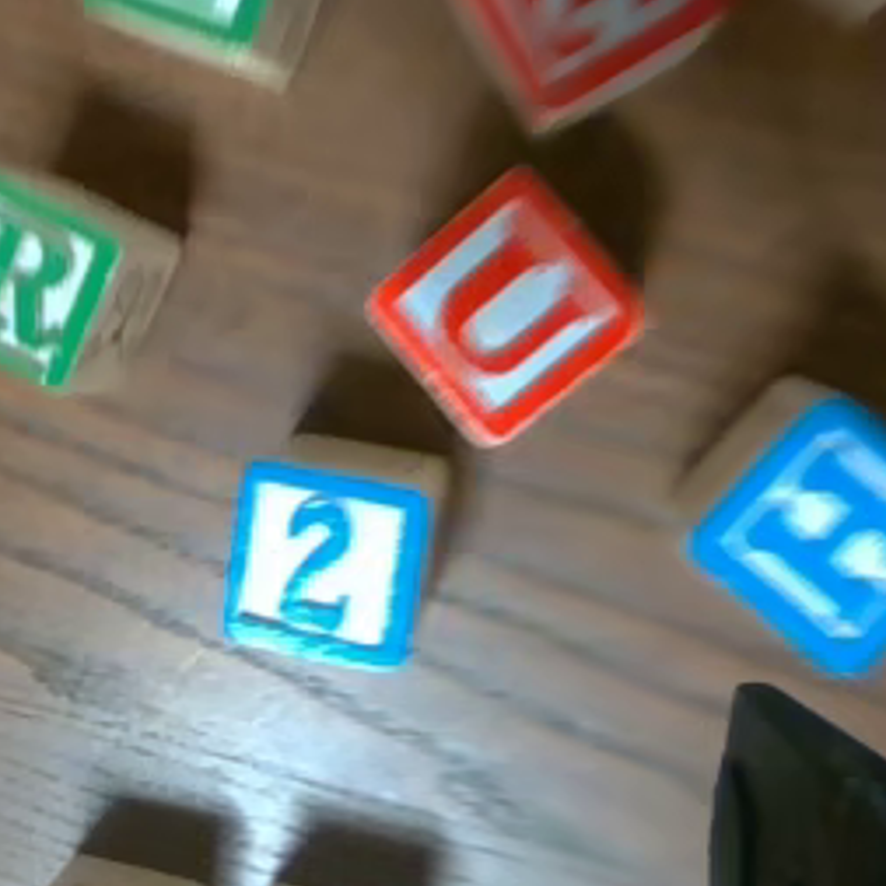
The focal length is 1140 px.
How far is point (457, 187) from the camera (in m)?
0.194
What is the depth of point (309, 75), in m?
0.197
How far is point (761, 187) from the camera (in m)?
0.183
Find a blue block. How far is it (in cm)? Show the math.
Location: (334, 527)
Edge pixels: (234, 550), (420, 581)
Span in the image = sqrt((420 - 234)^2 + (581 - 550)^2) = 189 px
True span: about 2.9 cm
Distance = focal length * true span / span in the image = 1140 * 2.9 / 189 = 17.5 cm
